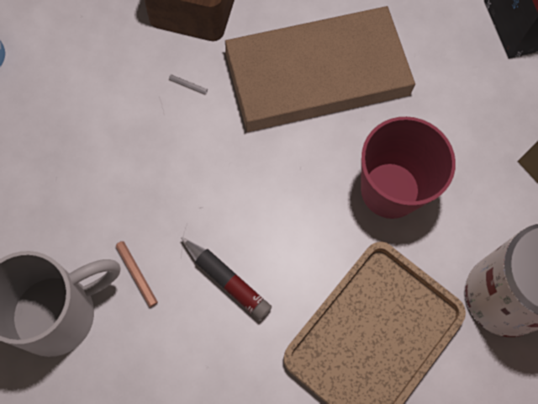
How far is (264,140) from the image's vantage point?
67.8 cm

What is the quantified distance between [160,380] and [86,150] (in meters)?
0.23

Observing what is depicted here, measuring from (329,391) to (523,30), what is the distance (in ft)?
1.24

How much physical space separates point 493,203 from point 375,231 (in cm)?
11.5

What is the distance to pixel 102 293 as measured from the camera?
2.060ft

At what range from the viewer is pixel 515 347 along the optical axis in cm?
62.4

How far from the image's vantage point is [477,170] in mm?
675

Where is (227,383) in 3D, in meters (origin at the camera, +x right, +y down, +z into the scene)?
(-0.035, 0.154, 0.607)

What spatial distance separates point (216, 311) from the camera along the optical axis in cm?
62.6

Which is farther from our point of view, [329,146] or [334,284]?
[329,146]

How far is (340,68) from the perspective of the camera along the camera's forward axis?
67.6 cm

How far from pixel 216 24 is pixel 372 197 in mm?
227

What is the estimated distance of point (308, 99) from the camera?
0.67 meters

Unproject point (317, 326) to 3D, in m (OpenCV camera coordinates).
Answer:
(0.042, 0.109, 0.622)

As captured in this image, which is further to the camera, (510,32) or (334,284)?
(510,32)

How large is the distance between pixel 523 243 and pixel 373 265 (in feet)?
0.47

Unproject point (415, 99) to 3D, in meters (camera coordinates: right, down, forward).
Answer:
(0.143, -0.100, 0.696)

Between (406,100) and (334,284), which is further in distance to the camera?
(406,100)

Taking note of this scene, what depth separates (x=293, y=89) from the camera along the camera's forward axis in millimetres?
668

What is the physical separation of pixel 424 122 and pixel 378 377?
0.22m

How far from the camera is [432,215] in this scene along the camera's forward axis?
66.0cm
